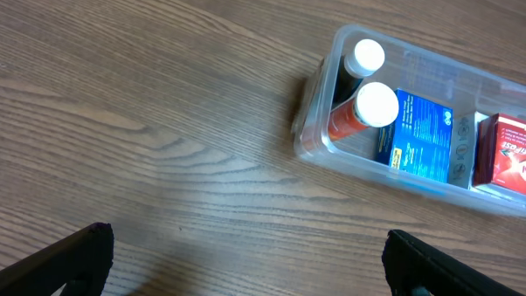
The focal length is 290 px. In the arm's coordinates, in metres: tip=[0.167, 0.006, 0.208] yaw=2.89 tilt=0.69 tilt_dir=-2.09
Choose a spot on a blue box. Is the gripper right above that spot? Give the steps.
Blue box: pixel (414, 139)
Going straight down, the gripper lands at: (203, 211)
Gap right in the picture ≈ 0.242 m
Gap up in the picture ≈ 0.084 m
Picture right, in the arm's axes = (cos(yaw), sin(yaw)) = (cos(2.89), sin(2.89)) = (-0.969, 0.249)
Picture up, in the arm's axes = (-sin(yaw), cos(yaw)) = (-0.249, -0.969)
Move = gap right * picture right + gap up * picture up = 0.242 * (-0.969, 0.249) + 0.084 * (-0.249, -0.969) = (-0.255, -0.021) m
New position = tip + move = (0.167, 0.006) + (-0.255, -0.021) = (-0.088, -0.015) m
Length of the move = sqrt((-0.255)^2 + (-0.021)^2) = 0.256 m
Lined up (within 0.02 m)? 0.256 >= 0.02, so no
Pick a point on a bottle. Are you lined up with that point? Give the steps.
Bottle: pixel (370, 111)
Going straight down, the gripper lands at: (203, 211)
Gap right in the picture ≈ 0.108 m
Gap up in the picture ≈ 0.076 m
Picture right, in the arm's axes = (cos(yaw), sin(yaw)) = (cos(2.89), sin(2.89)) = (-0.969, 0.249)
Picture up, in the arm's axes = (-sin(yaw), cos(yaw)) = (-0.249, -0.969)
Move = gap right * picture right + gap up * picture up = 0.108 * (-0.969, 0.249) + 0.076 * (-0.249, -0.969) = (-0.124, -0.047) m
New position = tip + move = (0.167, 0.006) + (-0.124, -0.047) = (0.043, -0.041) m
Length of the move = sqrt((-0.124)^2 + (-0.047)^2) = 0.133 m
Lined up (within 0.02 m)? 0.133 >= 0.02, so no
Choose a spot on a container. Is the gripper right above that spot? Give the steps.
Container: pixel (418, 72)
Going straight down, the gripper lands at: (203, 211)
Gap right in the picture ≈ 0.221 m
Gap up in the picture ≈ 0.150 m
Picture right, in the arm's axes = (cos(yaw), sin(yaw)) = (cos(2.89), sin(2.89)) = (-0.969, 0.249)
Picture up, in the arm's axes = (-sin(yaw), cos(yaw)) = (-0.249, -0.969)
Move = gap right * picture right + gap up * picture up = 0.221 * (-0.969, 0.249) + 0.150 * (-0.249, -0.969) = (-0.251, -0.090) m
New position = tip + move = (0.167, 0.006) + (-0.251, -0.090) = (-0.084, -0.084) m
Length of the move = sqrt((-0.251)^2 + (-0.090)^2) = 0.267 m
Lined up (within 0.02 m)? 0.267 >= 0.02, so no
